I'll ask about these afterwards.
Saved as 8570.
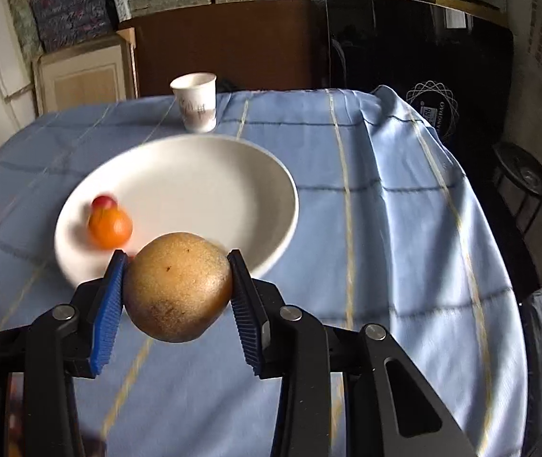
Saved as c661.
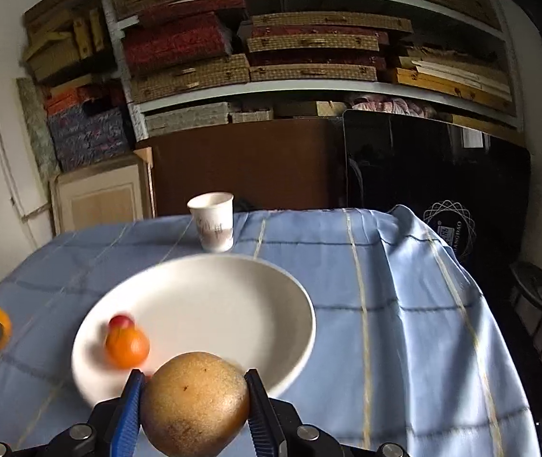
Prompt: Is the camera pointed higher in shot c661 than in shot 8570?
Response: yes

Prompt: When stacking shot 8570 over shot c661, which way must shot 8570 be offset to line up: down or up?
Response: down

